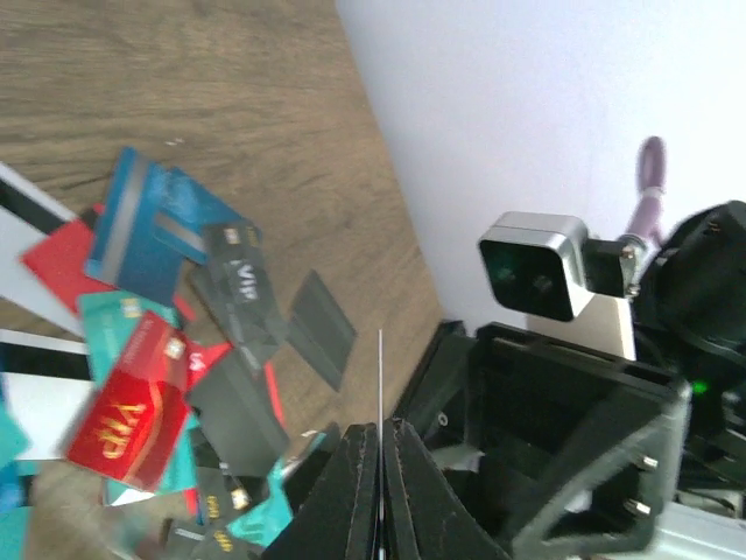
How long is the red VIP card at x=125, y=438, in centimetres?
Approximately 8.3 cm

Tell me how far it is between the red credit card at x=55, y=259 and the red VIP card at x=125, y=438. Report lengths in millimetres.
Approximately 96 mm

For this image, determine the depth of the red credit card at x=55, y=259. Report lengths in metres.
Approximately 0.221 m

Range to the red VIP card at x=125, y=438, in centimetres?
Approximately 23.1 cm

